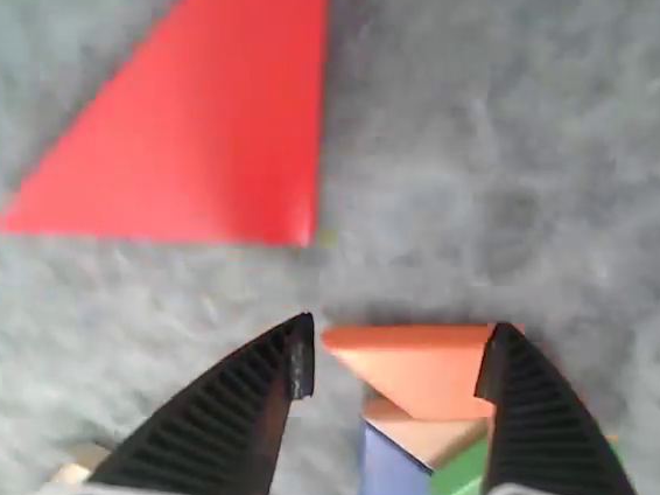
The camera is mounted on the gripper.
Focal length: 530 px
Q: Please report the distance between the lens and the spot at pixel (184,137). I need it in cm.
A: Its depth is about 11.2 cm.
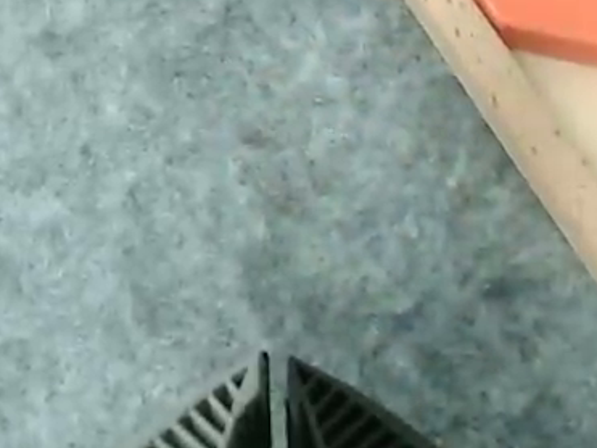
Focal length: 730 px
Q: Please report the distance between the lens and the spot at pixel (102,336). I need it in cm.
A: Its depth is about 15.2 cm.
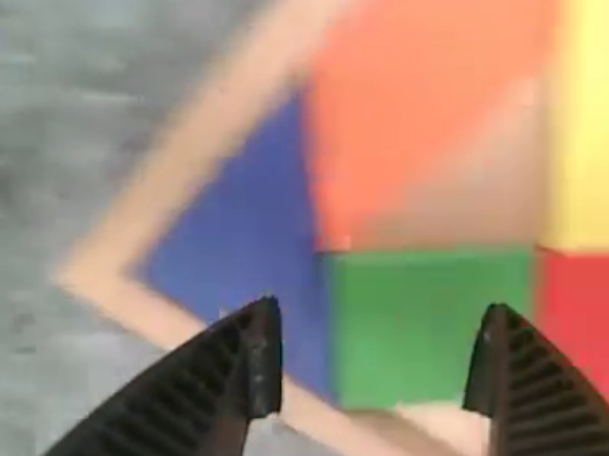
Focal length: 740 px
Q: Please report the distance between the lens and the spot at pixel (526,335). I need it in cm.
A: Its depth is about 11.2 cm.
